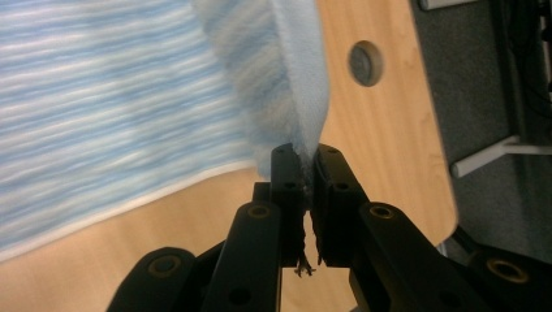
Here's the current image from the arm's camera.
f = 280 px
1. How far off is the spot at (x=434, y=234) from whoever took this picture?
About 37.0 cm from the camera.
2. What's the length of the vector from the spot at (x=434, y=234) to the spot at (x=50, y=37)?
Just about 44.5 cm.
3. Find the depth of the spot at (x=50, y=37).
The camera is 19.5 cm from the spot at (x=50, y=37).
